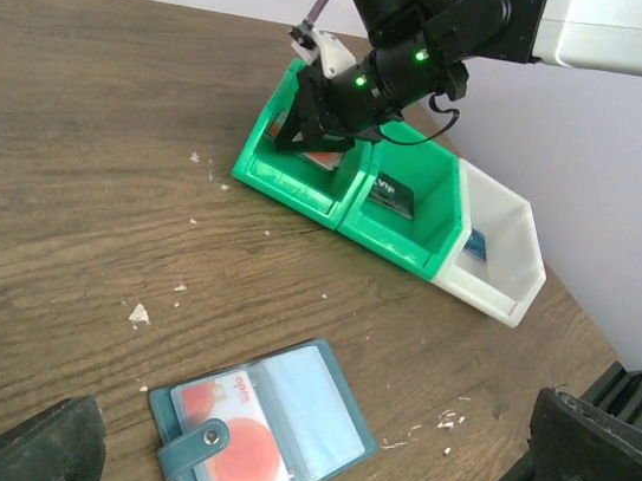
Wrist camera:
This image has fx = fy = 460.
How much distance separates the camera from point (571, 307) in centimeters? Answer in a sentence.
It's about 68.0cm away.
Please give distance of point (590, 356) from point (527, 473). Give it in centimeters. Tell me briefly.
25.3cm or so.
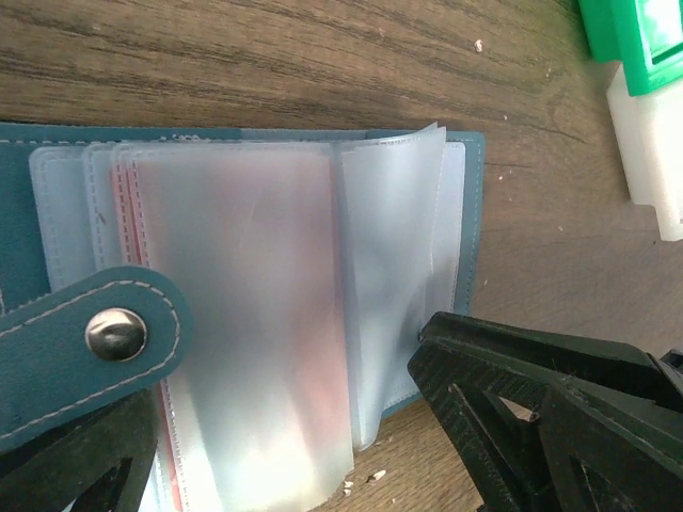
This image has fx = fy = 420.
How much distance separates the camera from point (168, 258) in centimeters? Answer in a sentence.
It's about 9.0cm away.
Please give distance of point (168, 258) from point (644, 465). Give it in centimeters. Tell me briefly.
9.4cm or so.
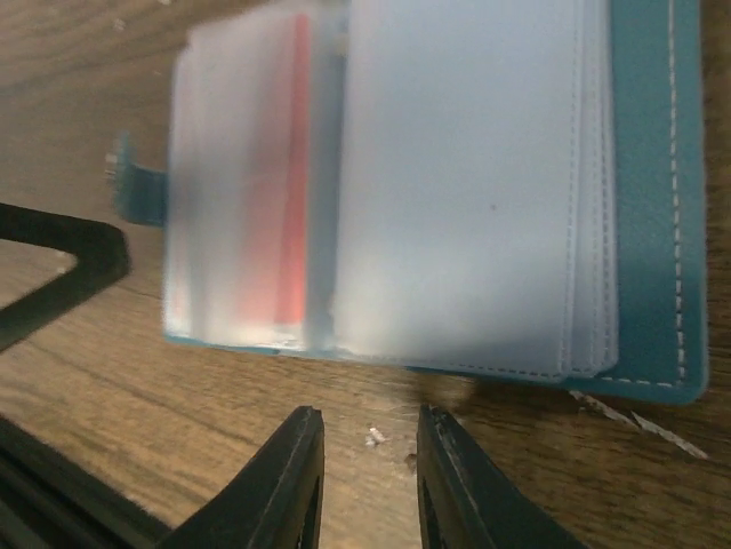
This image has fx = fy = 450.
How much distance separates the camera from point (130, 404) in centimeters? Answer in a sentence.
It's about 17.7cm away.
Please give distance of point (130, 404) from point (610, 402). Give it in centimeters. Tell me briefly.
17.0cm or so.
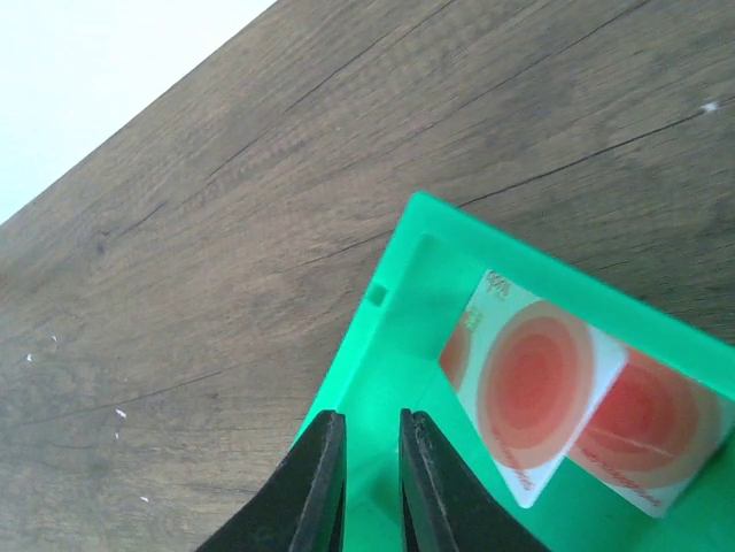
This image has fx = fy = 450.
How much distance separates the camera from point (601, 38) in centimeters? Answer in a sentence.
It's about 18.2cm away.
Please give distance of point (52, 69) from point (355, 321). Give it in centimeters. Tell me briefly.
31.1cm or so.
